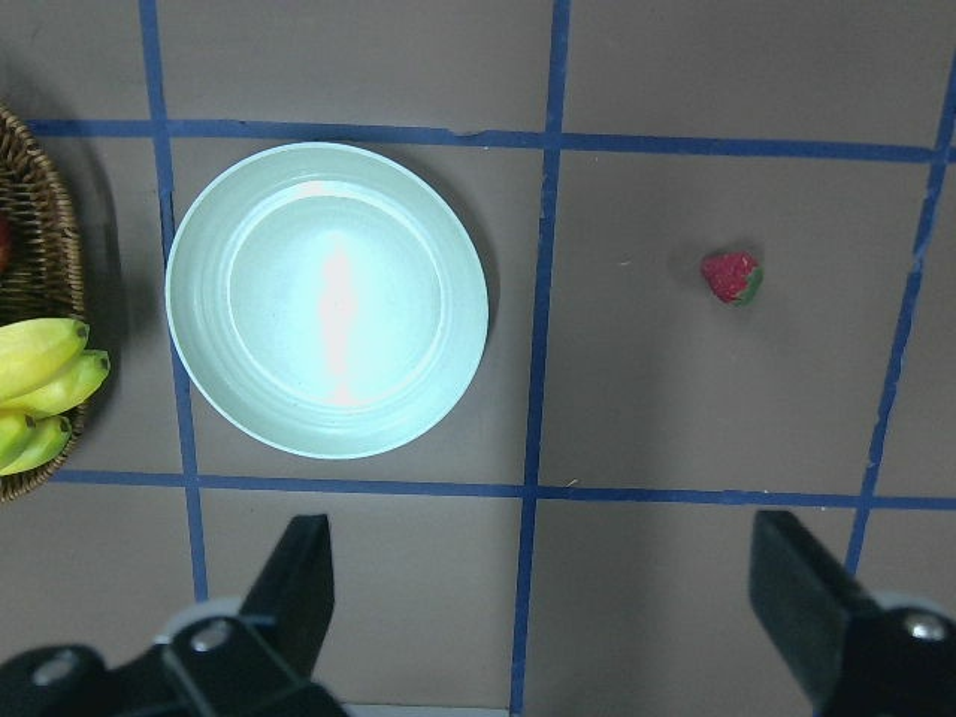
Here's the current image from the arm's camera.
Suppose the strawberry at (x=735, y=275) and a cup placed at the exact middle of the image trade positions. Which way does the strawberry at (x=735, y=275) travel, left or right?
A. left
B. right
-> A. left
For someone facing the lens head-on, which arm, right or left, could reach the strawberry at (x=735, y=275) without crossing their body?
A. right
B. left
-> B. left
